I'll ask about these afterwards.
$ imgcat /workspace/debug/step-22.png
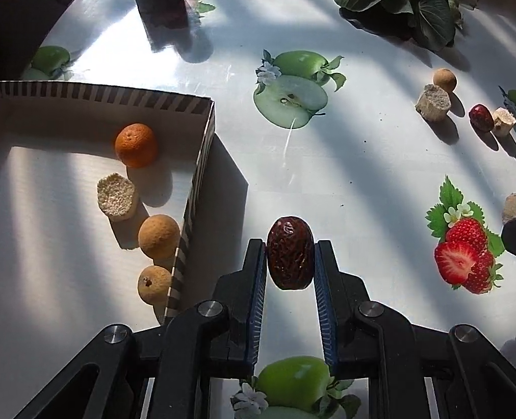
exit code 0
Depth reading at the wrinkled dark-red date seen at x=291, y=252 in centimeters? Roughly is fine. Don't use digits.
Twelve centimetres
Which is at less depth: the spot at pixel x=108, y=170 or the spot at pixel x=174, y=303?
The spot at pixel x=174, y=303
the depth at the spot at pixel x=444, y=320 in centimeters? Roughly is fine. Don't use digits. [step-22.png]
Eighteen centimetres
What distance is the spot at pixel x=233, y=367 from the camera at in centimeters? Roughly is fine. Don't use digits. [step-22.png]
Seven centimetres
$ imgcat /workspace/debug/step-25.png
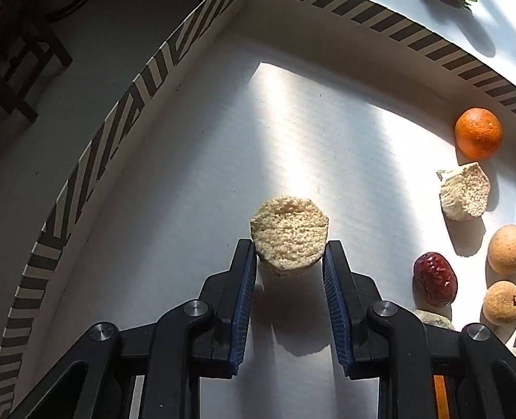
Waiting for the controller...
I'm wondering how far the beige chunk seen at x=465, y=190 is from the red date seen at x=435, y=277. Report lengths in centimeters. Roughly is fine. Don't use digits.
Five centimetres
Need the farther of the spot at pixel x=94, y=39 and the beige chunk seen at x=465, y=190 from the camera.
The spot at pixel x=94, y=39
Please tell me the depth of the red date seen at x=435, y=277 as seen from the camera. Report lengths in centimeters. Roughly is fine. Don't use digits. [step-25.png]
Twelve centimetres
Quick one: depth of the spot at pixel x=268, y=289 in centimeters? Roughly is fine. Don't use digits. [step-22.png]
Nineteen centimetres
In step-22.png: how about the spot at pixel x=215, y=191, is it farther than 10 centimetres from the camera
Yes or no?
Yes
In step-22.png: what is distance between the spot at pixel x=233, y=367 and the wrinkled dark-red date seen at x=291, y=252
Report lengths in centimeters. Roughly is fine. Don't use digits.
Five centimetres
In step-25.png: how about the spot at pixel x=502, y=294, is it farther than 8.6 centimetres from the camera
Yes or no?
Yes
